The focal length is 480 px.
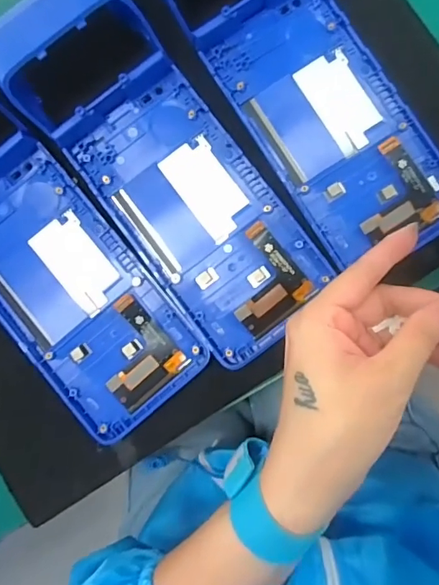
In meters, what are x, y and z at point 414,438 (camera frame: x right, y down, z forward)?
(0.177, 0.131, 0.444)

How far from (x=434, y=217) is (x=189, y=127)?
0.478 ft

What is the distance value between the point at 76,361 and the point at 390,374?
0.554 feet

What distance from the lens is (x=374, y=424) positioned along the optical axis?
0.213m

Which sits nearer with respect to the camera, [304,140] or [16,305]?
[304,140]

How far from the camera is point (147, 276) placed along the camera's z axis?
10.84 inches

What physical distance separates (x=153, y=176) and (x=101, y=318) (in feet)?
0.281

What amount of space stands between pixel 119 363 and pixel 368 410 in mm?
139

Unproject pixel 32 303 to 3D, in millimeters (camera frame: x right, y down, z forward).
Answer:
(-108, 5, 288)

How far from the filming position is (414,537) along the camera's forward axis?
0.903 ft

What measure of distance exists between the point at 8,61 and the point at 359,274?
0.208 meters

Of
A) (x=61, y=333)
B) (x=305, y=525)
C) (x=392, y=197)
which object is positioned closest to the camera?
(x=305, y=525)

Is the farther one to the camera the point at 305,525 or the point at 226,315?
the point at 226,315

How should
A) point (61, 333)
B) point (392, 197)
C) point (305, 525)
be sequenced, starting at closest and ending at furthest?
point (305, 525), point (392, 197), point (61, 333)

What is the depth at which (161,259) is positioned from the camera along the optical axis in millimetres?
275

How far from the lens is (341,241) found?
26.2 cm

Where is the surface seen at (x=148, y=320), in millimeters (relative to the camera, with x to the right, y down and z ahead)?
(-39, 15, 275)

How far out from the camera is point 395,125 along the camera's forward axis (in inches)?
10.03

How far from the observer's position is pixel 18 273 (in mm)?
288

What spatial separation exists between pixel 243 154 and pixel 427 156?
10.3 cm

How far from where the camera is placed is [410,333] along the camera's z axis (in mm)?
223

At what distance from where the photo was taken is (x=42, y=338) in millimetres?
288
